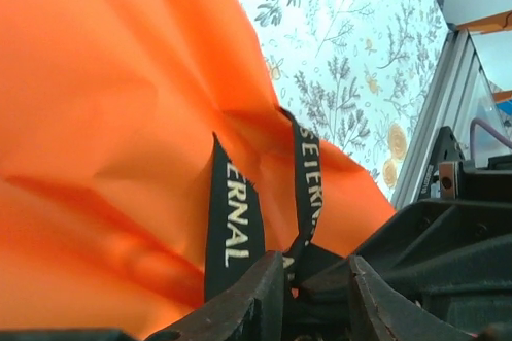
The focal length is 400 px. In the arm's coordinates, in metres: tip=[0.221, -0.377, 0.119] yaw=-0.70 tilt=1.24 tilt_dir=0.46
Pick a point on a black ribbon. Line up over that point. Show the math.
Black ribbon: pixel (233, 236)
Going straight down, the gripper lands at: (166, 268)
Error right in the image ~ -0.010 m (measured in the arm's xy plane; from this camera angle, the point appears right of the landing spot)
Error up in the image ~ 0.011 m
Image right, in the arm's axes = (cos(yaw), sin(yaw)) = (cos(-0.70), sin(-0.70)) = (0.765, -0.644)
Image up, in the arm's axes = (-sin(yaw), cos(yaw)) = (0.644, 0.765)
Move = error right * image right + error up * image up = -0.010 * (0.765, -0.644) + 0.011 * (0.644, 0.765) = (-0.001, 0.015) m
Target = tip + move = (0.221, -0.377) + (-0.001, 0.015) = (0.220, -0.362) m
Length of the move = sqrt((-0.001)**2 + 0.015**2) = 0.015 m
Already lined up (within 0.02 m)? 0.015 < 0.02, so yes
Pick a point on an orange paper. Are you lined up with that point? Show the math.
Orange paper: pixel (99, 117)
Going straight down, the gripper lands at: (166, 268)
Error right in the image ~ -0.062 m
Error up in the image ~ 0.051 m
Image right, in the arm's axes = (cos(yaw), sin(yaw)) = (cos(-0.70), sin(-0.70)) = (0.765, -0.644)
Image up, in the arm's axes = (-sin(yaw), cos(yaw)) = (0.644, 0.765)
Move = error right * image right + error up * image up = -0.062 * (0.765, -0.644) + 0.051 * (0.644, 0.765) = (-0.015, 0.079) m
Target = tip + move = (0.221, -0.377) + (-0.015, 0.079) = (0.206, -0.298) m
Length of the move = sqrt((-0.015)**2 + 0.079**2) = 0.080 m
Lined up (within 0.02 m)? 0.080 >= 0.02, so no
